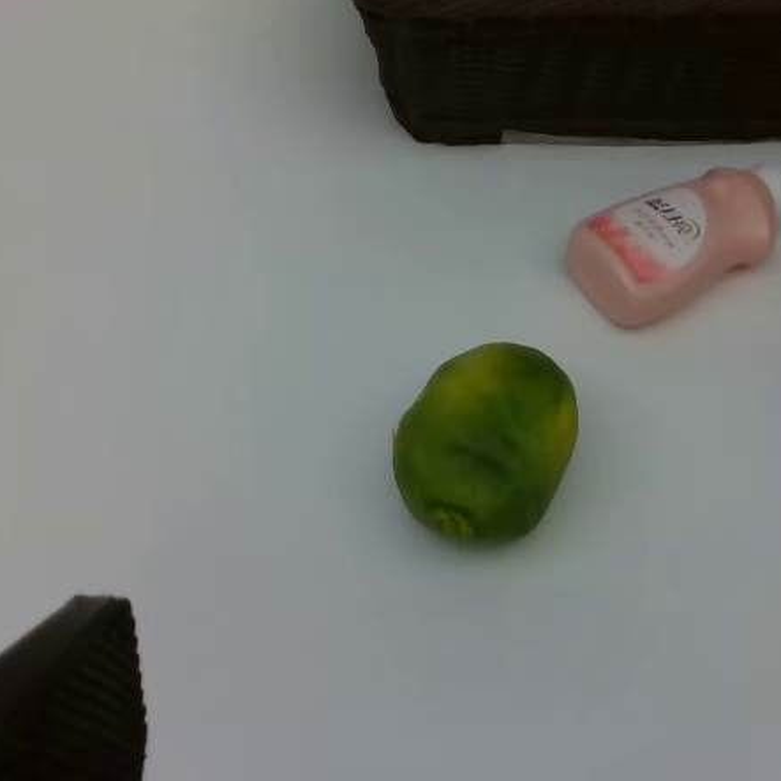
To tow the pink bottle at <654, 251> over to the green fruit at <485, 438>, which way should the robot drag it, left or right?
left

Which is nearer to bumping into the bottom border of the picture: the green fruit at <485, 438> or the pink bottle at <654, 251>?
the green fruit

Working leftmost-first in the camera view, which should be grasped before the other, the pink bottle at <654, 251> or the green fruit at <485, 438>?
the green fruit

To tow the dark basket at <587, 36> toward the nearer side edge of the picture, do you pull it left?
no

